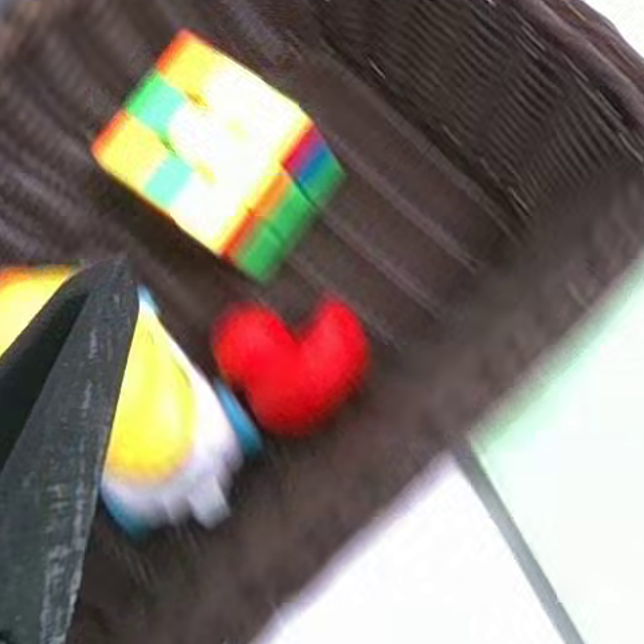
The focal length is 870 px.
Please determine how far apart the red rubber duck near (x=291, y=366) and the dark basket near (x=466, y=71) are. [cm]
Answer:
12.3
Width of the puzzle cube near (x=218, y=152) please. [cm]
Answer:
8.1
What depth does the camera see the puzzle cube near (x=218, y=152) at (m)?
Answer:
0.306
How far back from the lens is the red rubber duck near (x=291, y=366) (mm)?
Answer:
301
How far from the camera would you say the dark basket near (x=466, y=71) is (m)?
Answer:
0.312
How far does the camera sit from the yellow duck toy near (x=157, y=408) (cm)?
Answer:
27.6
